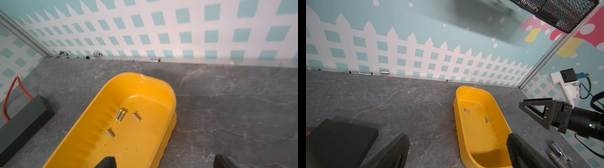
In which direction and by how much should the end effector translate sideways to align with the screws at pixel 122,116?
left: 10.1cm
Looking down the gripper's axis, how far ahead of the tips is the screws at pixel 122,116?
17.3cm
